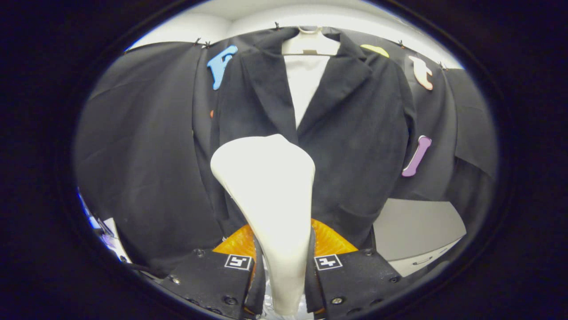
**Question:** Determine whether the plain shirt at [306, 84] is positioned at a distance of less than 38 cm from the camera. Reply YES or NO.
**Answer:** YES.

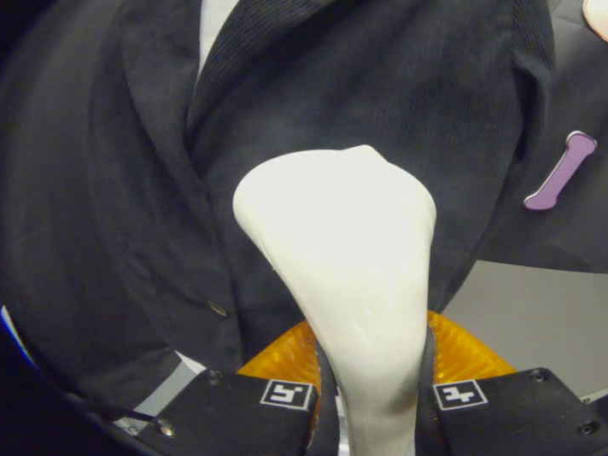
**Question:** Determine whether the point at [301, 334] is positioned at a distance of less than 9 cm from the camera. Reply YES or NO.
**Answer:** NO.

